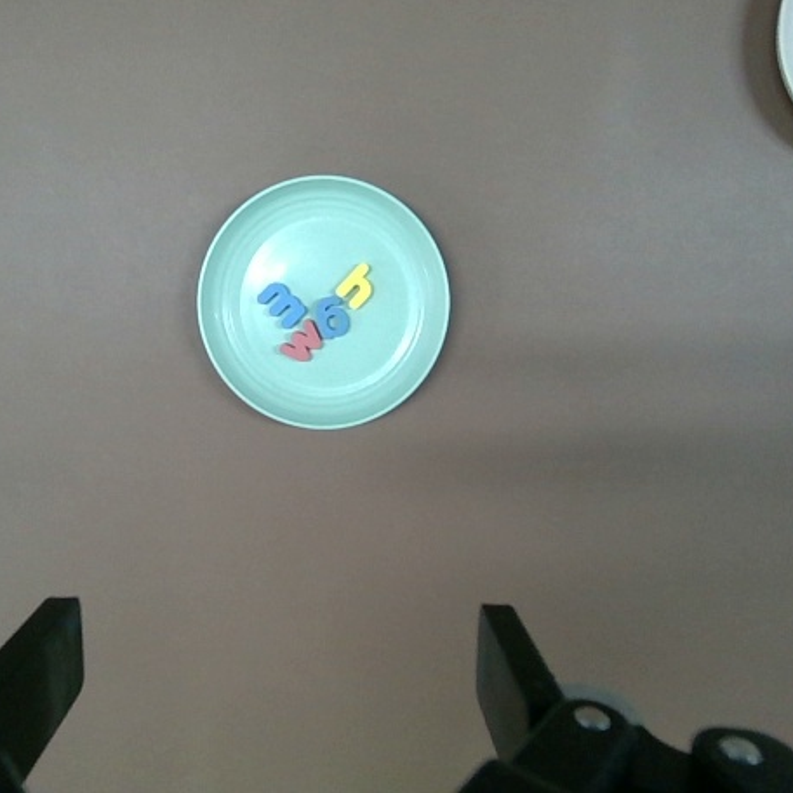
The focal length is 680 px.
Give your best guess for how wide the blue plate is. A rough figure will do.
Approx. 20 centimeters

